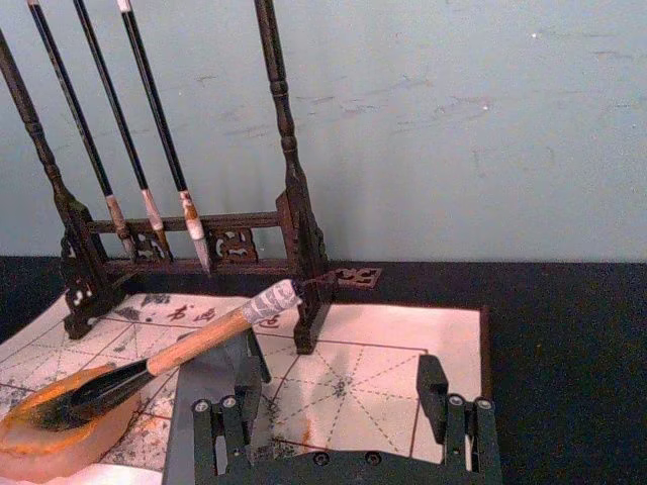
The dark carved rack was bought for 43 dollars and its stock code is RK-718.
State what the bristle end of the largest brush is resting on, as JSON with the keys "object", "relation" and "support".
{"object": "bristle end of the largest brush", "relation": "on", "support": "orange and pale dish"}
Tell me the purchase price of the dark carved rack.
The dark carved rack was bought for 43 dollars.
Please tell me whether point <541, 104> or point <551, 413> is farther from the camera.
Point <541, 104>.
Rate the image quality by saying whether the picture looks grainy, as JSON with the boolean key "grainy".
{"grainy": true}
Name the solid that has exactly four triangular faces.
A tetrahedron
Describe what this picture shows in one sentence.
A black gripper reaches over a calligraphy practice sheet on a dark table, with a large brush resting on an orange and pale dish and thinner brushes hanging from a dark carved rack.
